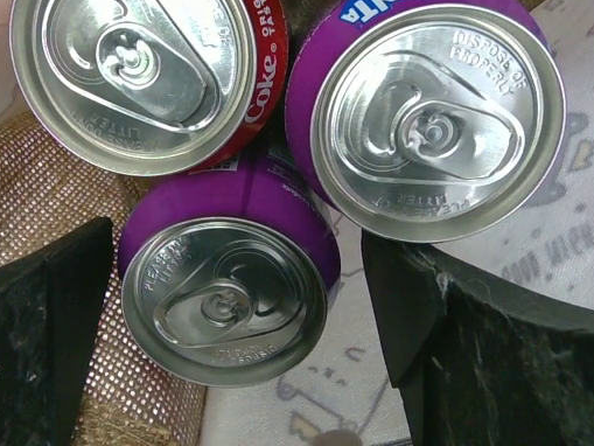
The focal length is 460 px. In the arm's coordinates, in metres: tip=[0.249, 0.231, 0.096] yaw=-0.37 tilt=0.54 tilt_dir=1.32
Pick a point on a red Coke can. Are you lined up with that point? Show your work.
Red Coke can: at (146, 32)
Spot straight below the gripper: (237, 224)
Offset right in the picture ≈ -0.014 m
Offset up in the picture ≈ 0.062 m
Picture right, in the arm's axes = (cos(yaw), sin(yaw)) = (cos(-0.37), sin(-0.37)) = (0.932, -0.362)
Picture up, in the arm's axes = (-sin(yaw), cos(yaw)) = (0.362, 0.932)
Move = offset right × picture right + offset up × picture up = -0.014 × (0.932, -0.362) + 0.062 × (0.362, 0.932) = (0.009, 0.063) m
Target = tip + move = (0.249, 0.231) + (0.009, 0.063) = (0.258, 0.294) m
Distance to move = √(0.009² + 0.063²) = 0.064 m
Lined up (within 0.02 m)? 0.064 ≥ 0.02, so no
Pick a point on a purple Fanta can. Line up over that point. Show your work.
Purple Fanta can: at (432, 119)
Spot straight below the gripper: (237, 224)
Offset right in the picture ≈ 0.046 m
Offset up in the picture ≈ 0.044 m
Picture right, in the arm's axes = (cos(yaw), sin(yaw)) = (cos(-0.37), sin(-0.37)) = (0.932, -0.362)
Picture up, in the arm's axes = (-sin(yaw), cos(yaw)) = (0.362, 0.932)
Move = offset right × picture right + offset up × picture up = 0.046 × (0.932, -0.362) + 0.044 × (0.362, 0.932) = (0.059, 0.024) m
Target = tip + move = (0.249, 0.231) + (0.059, 0.024) = (0.308, 0.255) m
Distance to move = √(0.059² + 0.024²) = 0.064 m
Lined up before the move (within 0.02 m)? 0.064 ≥ 0.02, so no
